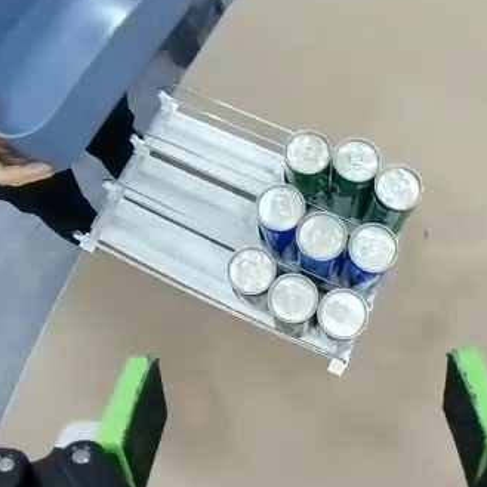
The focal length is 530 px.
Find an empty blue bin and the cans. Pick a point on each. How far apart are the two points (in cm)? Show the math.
Empty blue bin: pixel (52, 31), depth ≈ 54.6 cm
Cans: pixel (317, 246), depth ≈ 53.6 cm
Gap in the image plane ≈ 38.7 cm
Depth gap = 54.6 − 53.6 = 1.0 cm
Distance = √(gap in the image plane² + depth gap²) = √(38.7² + 1.0²) = 38.7 cm
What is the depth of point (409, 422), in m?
0.60
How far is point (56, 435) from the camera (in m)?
0.59
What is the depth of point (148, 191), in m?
0.70
